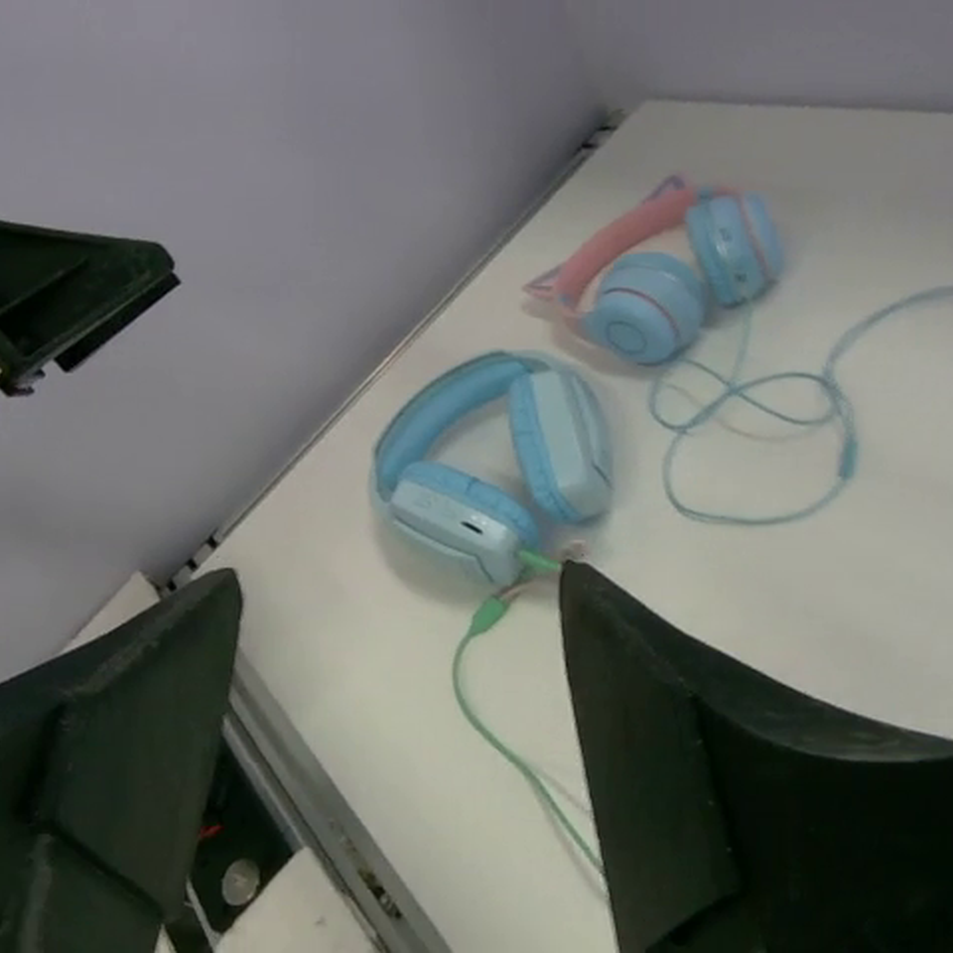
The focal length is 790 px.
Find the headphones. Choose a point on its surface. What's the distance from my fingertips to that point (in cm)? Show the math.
Where the fingertips would meet: pixel (399, 583), depth ≈ 14.9 cm
Headphones: pixel (654, 298), depth ≈ 55.8 cm
Ahead = object depth − fingertip depth = 55.8 − 14.9 = 40.9 cm
Right of the fingertips ≈ 16.8 cm
Down from the fingertips ≈ -15.0 cm
Distance = √(ahead² + right² + down²) = √(40.9² + 16.8² + (-15.0)²) = 46.7 cm
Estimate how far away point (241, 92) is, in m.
0.678
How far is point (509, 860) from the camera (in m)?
0.447
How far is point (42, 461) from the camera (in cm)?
69.9
